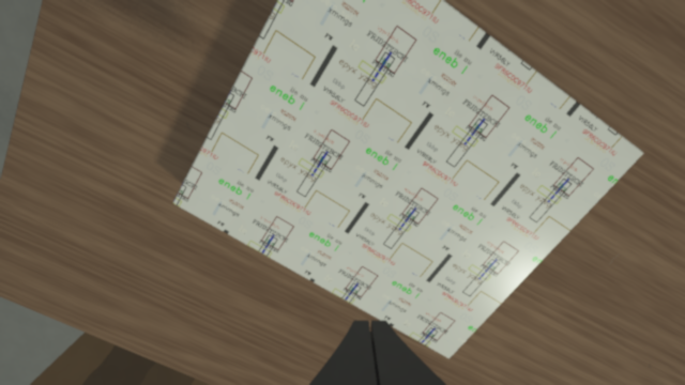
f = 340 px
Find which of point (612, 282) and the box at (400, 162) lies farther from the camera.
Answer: Point (612, 282).
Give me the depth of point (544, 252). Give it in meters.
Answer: 0.212 m.
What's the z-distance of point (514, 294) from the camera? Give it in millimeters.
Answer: 251 mm.
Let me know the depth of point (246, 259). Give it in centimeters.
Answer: 24.7 cm.
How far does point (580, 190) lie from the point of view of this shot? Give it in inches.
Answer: 7.8 in.
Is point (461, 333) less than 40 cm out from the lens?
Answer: Yes.
